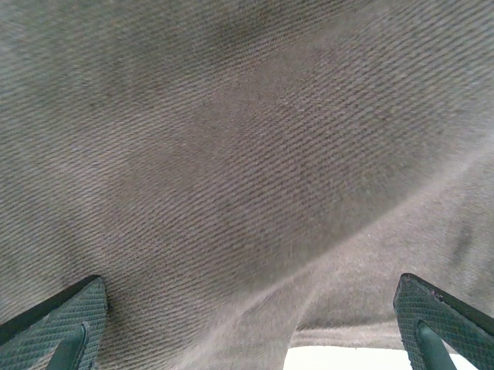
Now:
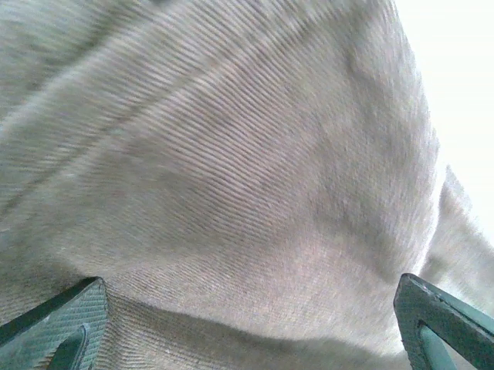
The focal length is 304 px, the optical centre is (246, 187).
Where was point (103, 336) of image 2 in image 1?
moved
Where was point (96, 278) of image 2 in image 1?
on the gripper
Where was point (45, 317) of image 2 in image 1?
on the gripper
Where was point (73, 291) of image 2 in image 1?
on the gripper
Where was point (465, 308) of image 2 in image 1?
on the gripper
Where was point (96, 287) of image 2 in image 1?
on the gripper
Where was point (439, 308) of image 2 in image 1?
on the gripper
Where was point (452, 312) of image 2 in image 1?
on the gripper
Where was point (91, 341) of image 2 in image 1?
on the gripper
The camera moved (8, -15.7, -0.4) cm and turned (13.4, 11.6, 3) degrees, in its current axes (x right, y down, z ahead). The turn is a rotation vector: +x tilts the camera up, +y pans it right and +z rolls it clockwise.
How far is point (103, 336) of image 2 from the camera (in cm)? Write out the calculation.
In image 1: it moved, so can't triangulate
Depth by eye ≈ 9.3 cm
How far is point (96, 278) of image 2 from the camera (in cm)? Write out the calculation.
In image 1: it moves with the camera, so can't triangulate
Depth by eye ≈ 9.0 cm
